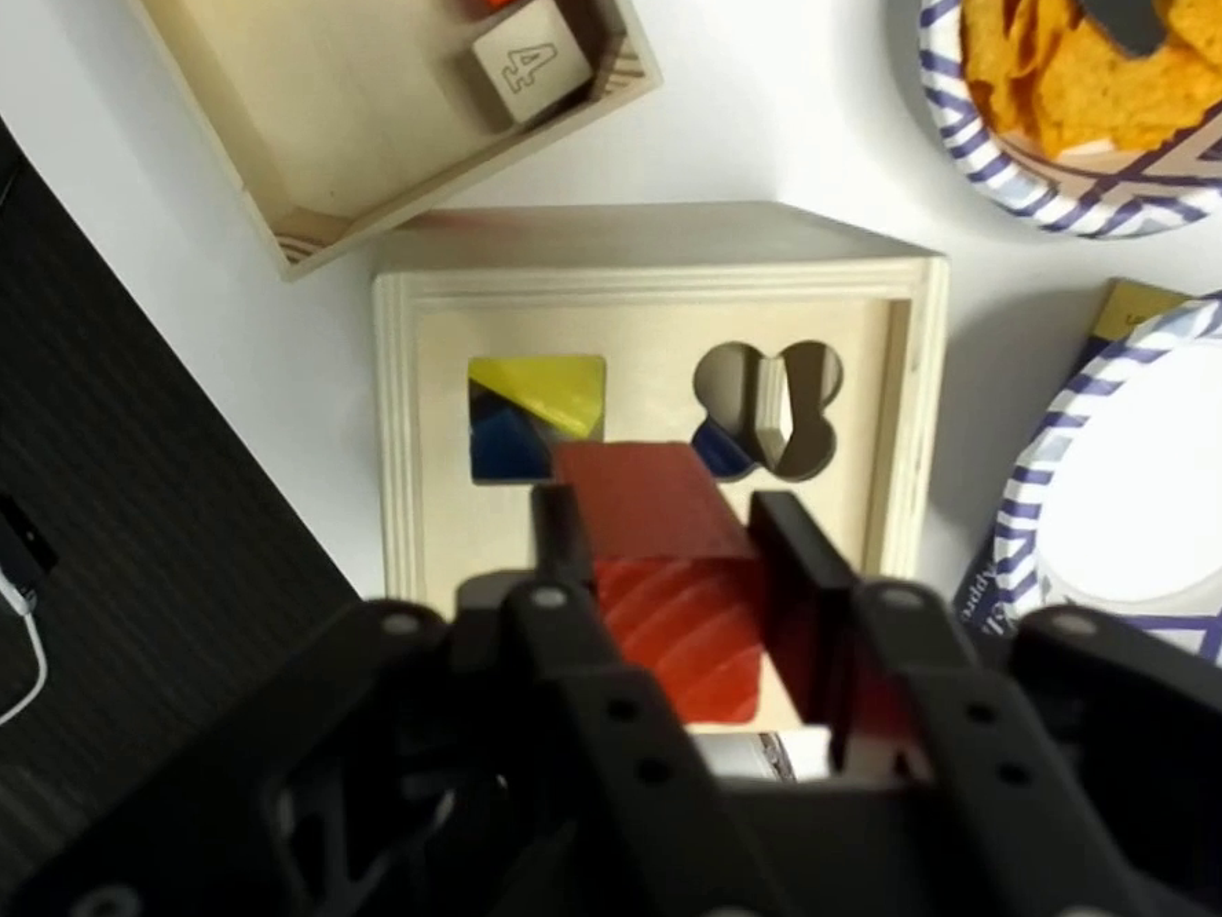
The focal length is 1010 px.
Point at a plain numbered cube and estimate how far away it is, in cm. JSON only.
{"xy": [531, 55], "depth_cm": 32.7}
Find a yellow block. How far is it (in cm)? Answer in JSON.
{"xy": [551, 386], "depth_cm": 26.8}
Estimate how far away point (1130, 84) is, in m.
0.35
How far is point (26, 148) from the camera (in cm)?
36.3
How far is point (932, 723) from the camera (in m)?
0.10
